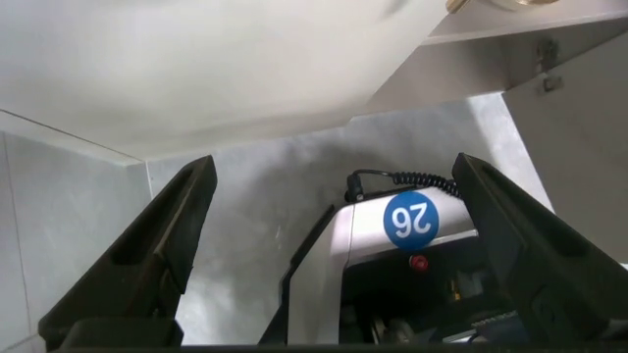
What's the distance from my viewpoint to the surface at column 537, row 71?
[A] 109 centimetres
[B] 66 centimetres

B

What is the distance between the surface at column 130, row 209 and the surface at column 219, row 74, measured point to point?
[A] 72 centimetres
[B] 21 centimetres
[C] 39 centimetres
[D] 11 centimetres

C

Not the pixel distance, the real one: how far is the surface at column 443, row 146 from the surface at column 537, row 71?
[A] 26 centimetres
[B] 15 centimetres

A

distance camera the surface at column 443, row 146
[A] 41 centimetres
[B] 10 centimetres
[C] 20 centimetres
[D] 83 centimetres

D

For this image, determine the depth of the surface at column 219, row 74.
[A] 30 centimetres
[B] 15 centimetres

A

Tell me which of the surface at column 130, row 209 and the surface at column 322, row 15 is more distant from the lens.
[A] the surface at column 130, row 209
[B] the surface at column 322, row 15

A

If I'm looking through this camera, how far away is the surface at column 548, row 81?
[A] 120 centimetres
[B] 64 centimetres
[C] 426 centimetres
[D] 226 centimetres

B

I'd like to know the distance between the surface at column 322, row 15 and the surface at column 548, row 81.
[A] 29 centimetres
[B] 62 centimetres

B

